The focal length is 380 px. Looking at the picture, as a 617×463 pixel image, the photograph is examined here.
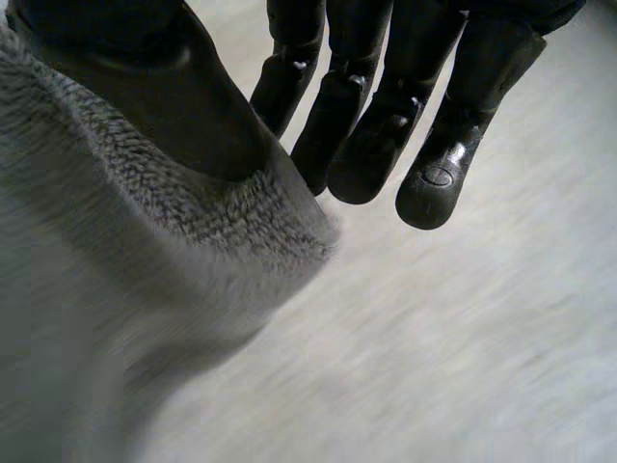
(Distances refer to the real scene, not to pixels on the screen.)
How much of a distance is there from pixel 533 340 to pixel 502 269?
11.6 centimetres

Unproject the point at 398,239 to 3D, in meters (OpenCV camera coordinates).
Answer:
(0.155, 0.019, 0.629)

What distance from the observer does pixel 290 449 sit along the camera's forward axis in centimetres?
48.2

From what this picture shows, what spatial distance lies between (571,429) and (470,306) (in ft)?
0.71

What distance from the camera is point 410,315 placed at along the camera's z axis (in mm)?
578

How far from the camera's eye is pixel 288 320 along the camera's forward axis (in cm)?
55.2

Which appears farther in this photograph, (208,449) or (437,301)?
(437,301)

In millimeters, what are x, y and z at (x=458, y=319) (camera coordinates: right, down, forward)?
(236, 141, 584)

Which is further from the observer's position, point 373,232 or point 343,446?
point 373,232

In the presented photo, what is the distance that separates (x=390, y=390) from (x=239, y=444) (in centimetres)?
21.5

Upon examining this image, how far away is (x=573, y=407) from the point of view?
0.56 meters

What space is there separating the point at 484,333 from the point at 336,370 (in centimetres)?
24.0

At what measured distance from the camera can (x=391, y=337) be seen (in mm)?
561

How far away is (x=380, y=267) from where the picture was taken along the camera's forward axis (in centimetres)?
60.5

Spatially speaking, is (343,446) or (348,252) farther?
(348,252)

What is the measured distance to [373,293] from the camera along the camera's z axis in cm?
58.5

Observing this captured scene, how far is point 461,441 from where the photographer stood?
1.682 ft

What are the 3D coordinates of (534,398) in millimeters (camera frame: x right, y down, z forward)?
(337, 251, 553)

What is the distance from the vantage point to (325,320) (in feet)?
1.83

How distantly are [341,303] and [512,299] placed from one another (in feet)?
0.92

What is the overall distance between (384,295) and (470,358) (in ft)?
0.51
